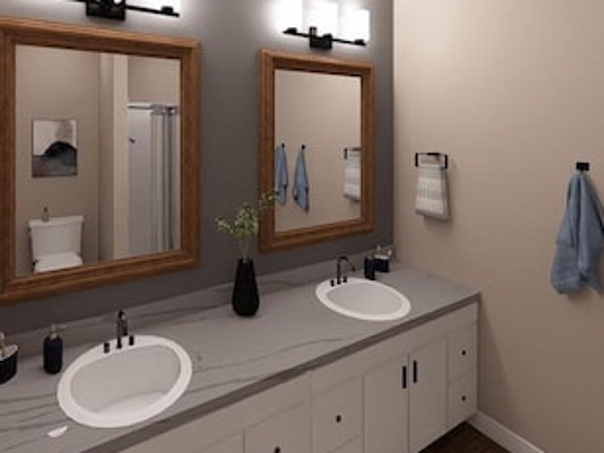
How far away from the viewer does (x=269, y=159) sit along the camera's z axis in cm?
207

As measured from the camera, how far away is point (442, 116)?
2.48m

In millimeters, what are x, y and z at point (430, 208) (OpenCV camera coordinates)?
(669, -127, 2526)

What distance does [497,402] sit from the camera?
2505 mm

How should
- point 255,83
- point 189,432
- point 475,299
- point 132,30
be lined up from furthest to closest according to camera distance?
1. point 475,299
2. point 255,83
3. point 132,30
4. point 189,432

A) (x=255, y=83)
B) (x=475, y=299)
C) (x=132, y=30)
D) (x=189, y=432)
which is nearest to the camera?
(x=189, y=432)

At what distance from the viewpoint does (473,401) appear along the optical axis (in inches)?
101

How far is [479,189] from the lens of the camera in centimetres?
241

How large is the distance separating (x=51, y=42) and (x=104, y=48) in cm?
20

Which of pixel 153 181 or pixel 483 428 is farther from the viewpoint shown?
pixel 483 428

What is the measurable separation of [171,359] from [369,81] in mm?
1869

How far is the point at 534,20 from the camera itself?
2.05 m

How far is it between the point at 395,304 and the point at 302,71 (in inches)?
51.6

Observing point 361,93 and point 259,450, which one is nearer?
point 259,450

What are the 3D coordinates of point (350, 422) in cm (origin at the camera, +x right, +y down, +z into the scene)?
(15, 78, 186)

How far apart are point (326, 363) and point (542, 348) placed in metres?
1.17

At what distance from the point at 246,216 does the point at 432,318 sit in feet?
3.35

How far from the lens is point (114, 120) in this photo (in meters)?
1.55

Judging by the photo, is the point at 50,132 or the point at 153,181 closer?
the point at 50,132

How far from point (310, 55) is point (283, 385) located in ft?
5.32

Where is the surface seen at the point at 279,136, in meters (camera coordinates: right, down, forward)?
(-0.15, -0.48, 2.12)

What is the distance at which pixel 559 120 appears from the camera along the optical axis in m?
2.07

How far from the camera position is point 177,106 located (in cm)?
172
